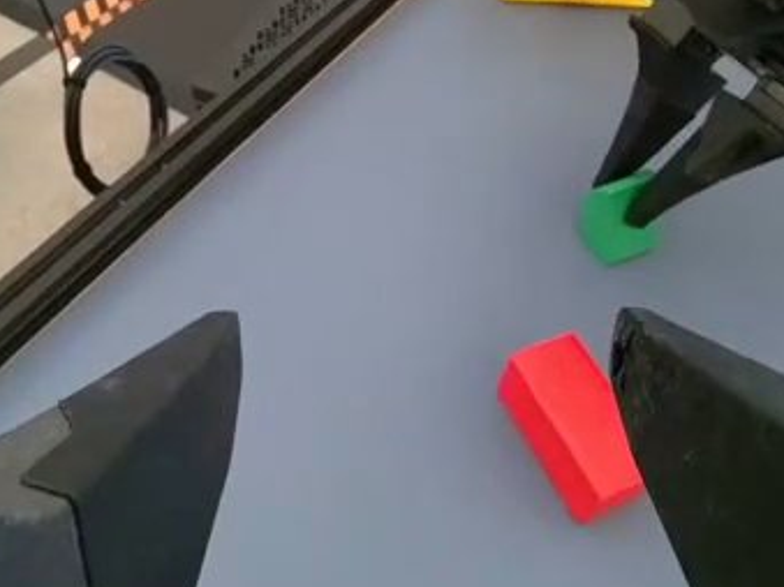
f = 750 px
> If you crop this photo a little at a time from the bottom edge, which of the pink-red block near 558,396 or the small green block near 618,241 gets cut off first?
The pink-red block
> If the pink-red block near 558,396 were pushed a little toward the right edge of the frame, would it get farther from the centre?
Yes
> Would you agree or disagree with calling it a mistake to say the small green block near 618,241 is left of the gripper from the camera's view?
Agree
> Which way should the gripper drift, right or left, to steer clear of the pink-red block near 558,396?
Left
